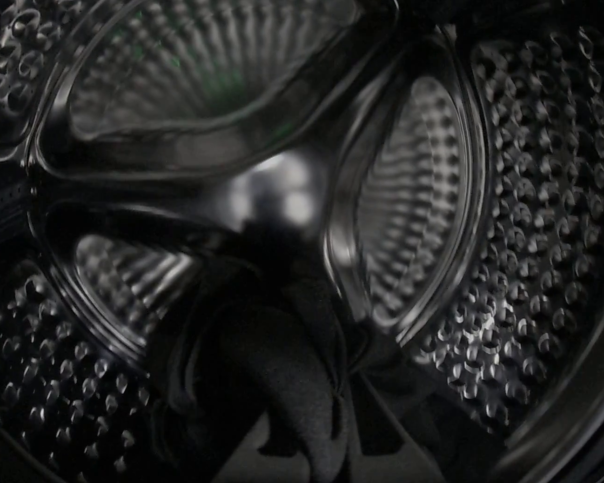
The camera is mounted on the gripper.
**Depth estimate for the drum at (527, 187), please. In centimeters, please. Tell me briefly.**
In camera coordinates, the drum at (527, 187) has a depth of 17.7 centimeters.

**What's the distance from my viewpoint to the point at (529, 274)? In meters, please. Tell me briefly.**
From the lens, the point at (529, 274) is about 0.178 meters away.

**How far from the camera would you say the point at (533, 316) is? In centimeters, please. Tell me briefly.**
The distance from the camera to the point at (533, 316) is 16.4 centimeters.

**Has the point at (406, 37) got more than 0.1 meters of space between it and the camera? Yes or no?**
Yes

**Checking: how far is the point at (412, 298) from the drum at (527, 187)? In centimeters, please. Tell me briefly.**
The 3D distance between the point at (412, 298) and the drum at (527, 187) comes to 18.9 centimeters.

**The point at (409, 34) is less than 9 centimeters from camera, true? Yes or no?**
No

